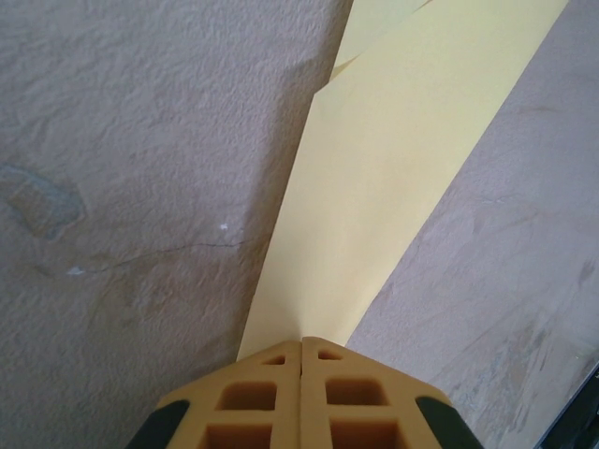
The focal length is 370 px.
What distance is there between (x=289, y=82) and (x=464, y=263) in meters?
0.096

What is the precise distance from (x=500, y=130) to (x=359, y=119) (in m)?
0.067

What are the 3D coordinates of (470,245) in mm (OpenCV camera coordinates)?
(63, 8, 131)

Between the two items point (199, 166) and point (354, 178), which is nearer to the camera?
point (199, 166)

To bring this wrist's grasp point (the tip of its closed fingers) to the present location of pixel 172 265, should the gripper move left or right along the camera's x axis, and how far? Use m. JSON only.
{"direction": "left", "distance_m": 0.024}

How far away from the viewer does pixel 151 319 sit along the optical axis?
0.070 meters

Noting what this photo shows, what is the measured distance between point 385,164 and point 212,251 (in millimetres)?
48

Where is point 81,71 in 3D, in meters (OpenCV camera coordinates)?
(-0.032, -0.022, 0.053)

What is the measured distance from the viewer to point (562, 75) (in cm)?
13.8

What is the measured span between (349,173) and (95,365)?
65 millimetres

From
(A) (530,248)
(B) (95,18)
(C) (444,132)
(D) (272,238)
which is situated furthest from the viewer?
(A) (530,248)

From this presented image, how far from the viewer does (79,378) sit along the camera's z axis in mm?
65

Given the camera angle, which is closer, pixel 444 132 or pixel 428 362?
pixel 444 132

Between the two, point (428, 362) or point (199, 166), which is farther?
point (428, 362)

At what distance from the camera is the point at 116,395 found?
0.228ft

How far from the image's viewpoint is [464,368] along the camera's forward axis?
155mm

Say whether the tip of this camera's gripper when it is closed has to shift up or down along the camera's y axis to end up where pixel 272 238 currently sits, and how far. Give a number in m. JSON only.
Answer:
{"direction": "up", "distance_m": 0.031}

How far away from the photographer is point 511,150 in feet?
0.427

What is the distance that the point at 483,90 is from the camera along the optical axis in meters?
0.110

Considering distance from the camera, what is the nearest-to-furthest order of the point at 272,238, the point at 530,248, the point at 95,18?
the point at 95,18, the point at 272,238, the point at 530,248

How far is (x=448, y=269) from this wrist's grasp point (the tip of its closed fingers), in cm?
6.5

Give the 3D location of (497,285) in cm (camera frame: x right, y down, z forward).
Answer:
(8.5, 2.7, 15.3)

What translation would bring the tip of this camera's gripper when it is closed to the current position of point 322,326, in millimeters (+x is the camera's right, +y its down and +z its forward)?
(6, -7, 2)

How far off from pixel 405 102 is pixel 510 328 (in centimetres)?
13.9

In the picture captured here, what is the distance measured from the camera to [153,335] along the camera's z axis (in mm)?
70

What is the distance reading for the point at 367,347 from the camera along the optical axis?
0.111 meters

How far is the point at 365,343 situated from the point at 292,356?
0.038 metres
